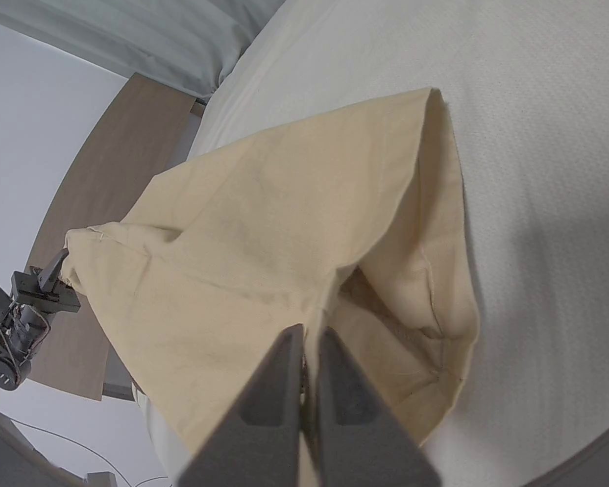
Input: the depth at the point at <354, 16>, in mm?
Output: The camera is 225 millimeters from the point at <354, 16>.
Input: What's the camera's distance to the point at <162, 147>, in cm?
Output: Looks like 106.5 centimeters.
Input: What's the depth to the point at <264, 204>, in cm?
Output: It's about 13.6 centimeters away.
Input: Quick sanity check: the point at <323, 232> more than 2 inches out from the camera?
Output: Yes
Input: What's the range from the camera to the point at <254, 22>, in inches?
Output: The depth is 33.3 inches.
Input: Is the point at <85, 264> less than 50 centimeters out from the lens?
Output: Yes
